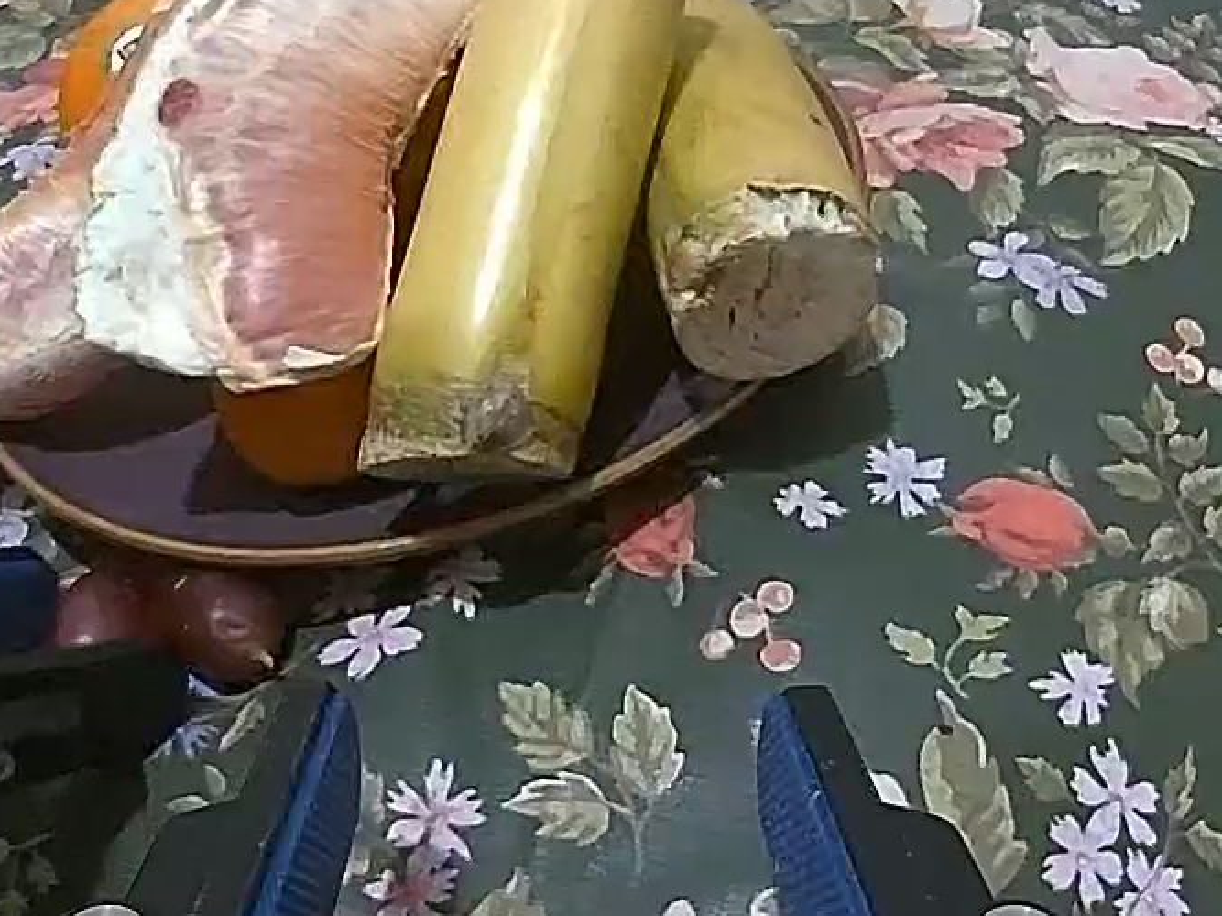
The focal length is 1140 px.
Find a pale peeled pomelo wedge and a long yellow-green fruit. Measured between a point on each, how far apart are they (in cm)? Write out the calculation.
Pale peeled pomelo wedge: pixel (240, 226), depth ≈ 17.0 cm
Long yellow-green fruit: pixel (486, 376), depth ≈ 15.2 cm
Offset across the image ≈ 4.7 cm
Depth offset = 17.0 − 15.2 = 1.8 cm
Distance = √(offset across the image² + depth offset²) = √(4.7² + 1.8²) = 5.0 cm
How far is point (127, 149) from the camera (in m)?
0.171
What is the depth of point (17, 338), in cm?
19.1
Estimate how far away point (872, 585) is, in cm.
16.4
